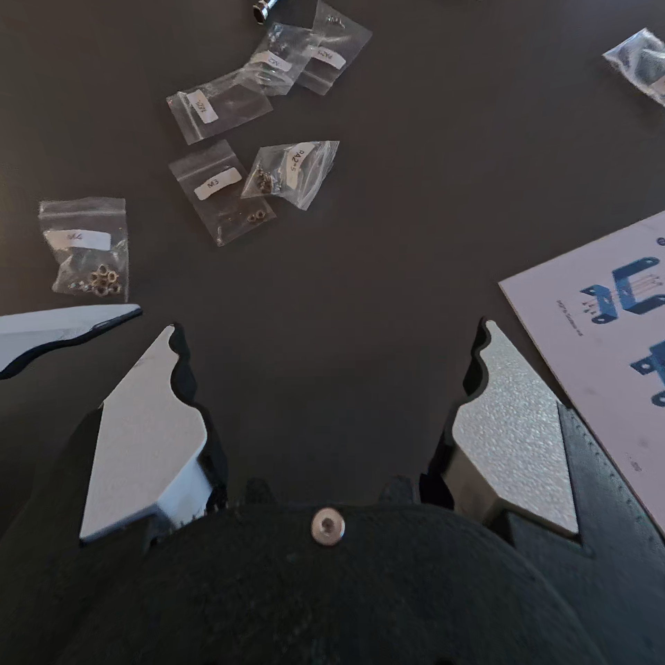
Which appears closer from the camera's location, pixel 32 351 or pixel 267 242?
pixel 32 351

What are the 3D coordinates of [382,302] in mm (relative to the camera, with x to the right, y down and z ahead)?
(28, -17, 159)

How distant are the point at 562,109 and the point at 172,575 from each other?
0.283 m

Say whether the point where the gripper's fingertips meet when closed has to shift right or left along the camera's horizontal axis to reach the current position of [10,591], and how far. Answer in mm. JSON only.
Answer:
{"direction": "left", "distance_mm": 51}

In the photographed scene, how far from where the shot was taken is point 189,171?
177 mm

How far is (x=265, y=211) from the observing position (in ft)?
0.564

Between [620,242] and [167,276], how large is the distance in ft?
0.862

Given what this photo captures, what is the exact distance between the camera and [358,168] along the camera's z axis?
17.6cm

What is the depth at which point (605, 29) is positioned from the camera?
0.188 metres

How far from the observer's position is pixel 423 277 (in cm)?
16.0

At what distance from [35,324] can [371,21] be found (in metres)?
0.273

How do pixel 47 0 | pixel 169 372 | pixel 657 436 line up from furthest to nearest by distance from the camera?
pixel 47 0 > pixel 657 436 > pixel 169 372

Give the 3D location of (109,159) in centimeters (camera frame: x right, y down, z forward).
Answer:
(-14.6, -11.4, 18.3)

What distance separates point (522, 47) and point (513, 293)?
17.5 centimetres

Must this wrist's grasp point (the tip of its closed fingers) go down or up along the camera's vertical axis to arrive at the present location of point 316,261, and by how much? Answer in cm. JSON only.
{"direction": "up", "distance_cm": 2.9}

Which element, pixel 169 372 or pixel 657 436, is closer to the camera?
pixel 169 372

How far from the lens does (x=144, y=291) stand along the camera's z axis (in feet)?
0.540

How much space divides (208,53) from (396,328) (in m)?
0.234

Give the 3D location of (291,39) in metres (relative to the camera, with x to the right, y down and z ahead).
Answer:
(-0.029, -0.204, 0.194)

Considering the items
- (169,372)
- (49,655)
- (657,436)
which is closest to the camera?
(49,655)

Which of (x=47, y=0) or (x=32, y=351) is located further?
(x=47, y=0)

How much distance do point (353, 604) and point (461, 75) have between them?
0.883ft

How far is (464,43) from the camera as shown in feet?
0.625

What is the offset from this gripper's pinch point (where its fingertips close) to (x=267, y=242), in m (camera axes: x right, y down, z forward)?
(-0.038, -0.041, 0.015)

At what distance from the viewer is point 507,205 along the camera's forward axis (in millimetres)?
167

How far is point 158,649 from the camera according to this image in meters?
0.038

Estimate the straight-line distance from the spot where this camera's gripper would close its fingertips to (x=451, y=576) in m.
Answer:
0.122
